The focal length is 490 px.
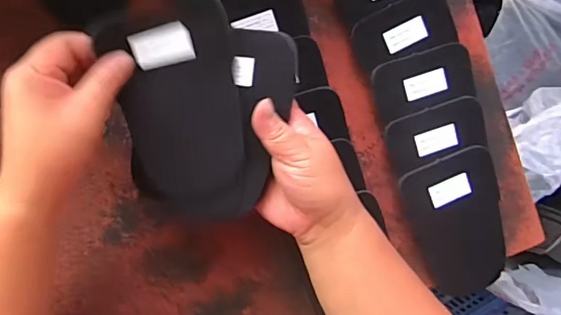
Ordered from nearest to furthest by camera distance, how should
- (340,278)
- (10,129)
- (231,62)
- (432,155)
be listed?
1. (10,129)
2. (231,62)
3. (340,278)
4. (432,155)

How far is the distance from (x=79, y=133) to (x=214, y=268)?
202 mm

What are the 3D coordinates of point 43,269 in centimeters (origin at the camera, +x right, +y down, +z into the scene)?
(-16.5, 7.8, 33.0)

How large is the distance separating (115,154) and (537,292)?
34.29 inches

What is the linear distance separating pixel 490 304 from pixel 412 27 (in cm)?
85.4

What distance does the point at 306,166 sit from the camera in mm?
355

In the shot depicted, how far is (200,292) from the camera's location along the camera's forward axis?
0.46 metres

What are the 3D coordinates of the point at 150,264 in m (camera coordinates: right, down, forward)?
(-0.121, 0.099, 0.449)

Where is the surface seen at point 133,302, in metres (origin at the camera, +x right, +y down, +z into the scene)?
(-0.137, 0.134, 0.449)

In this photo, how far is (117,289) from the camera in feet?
1.46

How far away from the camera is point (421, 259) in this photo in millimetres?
500

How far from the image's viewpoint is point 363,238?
14.84 inches

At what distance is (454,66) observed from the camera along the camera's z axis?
476 millimetres

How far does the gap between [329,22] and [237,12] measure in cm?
8.9

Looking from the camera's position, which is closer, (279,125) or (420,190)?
(279,125)

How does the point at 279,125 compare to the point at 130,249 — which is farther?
the point at 130,249

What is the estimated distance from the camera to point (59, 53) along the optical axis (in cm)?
31.2

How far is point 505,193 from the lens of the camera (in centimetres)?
52.4

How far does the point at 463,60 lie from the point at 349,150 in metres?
0.14

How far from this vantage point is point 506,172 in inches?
20.36

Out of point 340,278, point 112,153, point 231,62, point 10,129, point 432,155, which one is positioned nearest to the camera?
point 10,129

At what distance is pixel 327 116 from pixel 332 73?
0.150 feet

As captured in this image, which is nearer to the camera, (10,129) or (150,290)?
(10,129)
